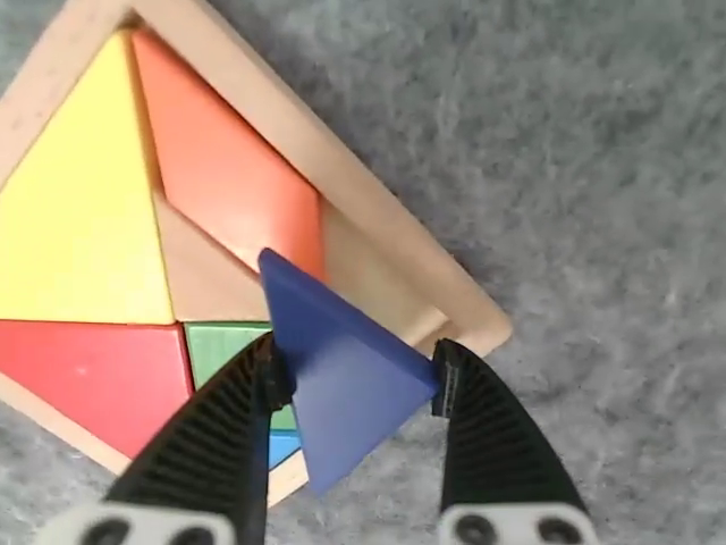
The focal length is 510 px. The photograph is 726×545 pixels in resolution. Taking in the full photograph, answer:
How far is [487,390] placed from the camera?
104 millimetres

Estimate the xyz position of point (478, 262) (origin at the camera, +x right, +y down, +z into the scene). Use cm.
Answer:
(2.7, -0.3, 13.3)

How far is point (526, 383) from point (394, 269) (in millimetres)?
53

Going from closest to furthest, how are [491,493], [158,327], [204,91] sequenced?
[491,493] → [204,91] → [158,327]

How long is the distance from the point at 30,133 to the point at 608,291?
14.5cm

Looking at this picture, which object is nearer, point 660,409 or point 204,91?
point 204,91

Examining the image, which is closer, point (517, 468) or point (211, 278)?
point (517, 468)

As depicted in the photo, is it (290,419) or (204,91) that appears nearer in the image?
(204,91)

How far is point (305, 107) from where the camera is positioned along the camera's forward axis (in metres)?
0.12

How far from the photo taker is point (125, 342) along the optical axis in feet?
0.45

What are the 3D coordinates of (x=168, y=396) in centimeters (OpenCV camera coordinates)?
(-5.7, 3.4, 14.3)

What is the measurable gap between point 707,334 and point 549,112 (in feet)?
0.25

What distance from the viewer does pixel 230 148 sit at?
0.11 m

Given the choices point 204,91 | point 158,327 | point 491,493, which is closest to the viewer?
point 491,493

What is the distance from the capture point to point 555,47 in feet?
0.36

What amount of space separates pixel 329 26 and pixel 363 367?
0.07 metres

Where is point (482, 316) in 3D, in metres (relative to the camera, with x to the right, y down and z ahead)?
(0.028, 0.011, 0.130)

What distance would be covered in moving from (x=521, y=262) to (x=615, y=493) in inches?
3.56

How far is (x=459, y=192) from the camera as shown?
0.12 metres

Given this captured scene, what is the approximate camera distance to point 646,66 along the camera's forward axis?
0.11 meters

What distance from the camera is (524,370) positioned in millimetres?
147

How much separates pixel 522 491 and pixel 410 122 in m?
0.08

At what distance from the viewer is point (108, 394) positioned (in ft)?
0.47
